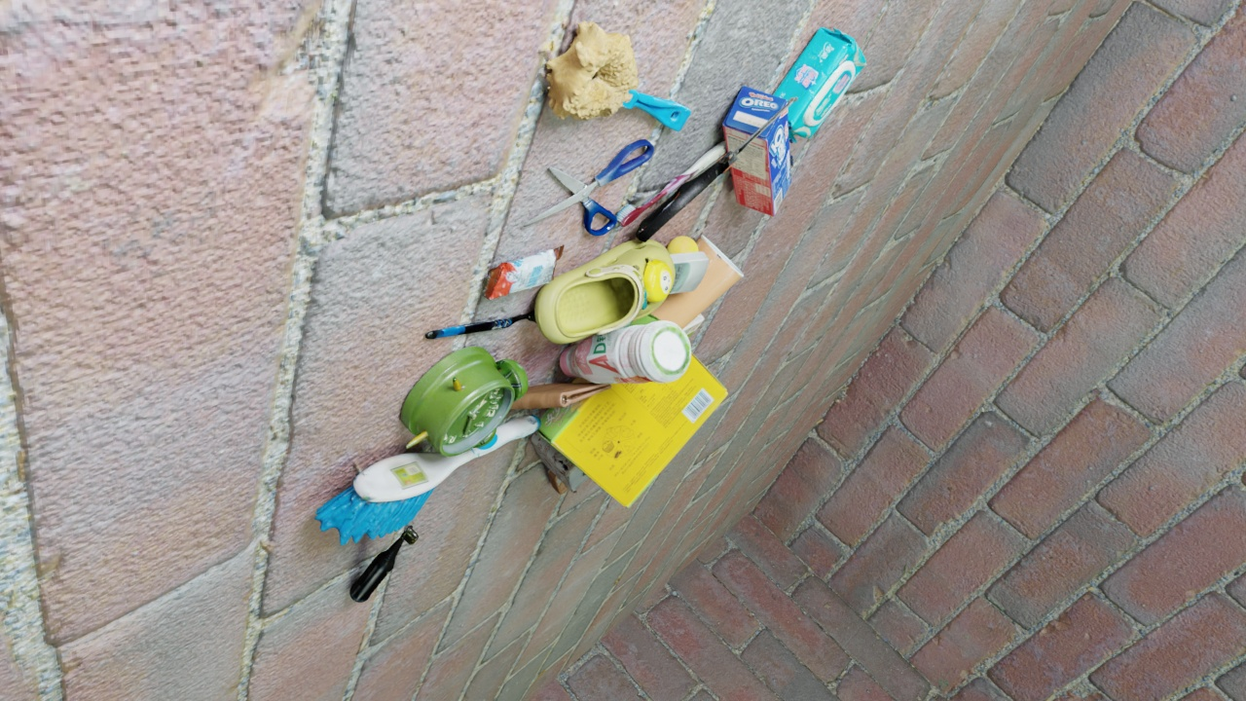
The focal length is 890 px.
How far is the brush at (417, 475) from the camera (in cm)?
100.8
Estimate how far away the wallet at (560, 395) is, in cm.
106.8
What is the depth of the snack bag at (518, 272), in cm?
87.8
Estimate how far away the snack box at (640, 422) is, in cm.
117.0
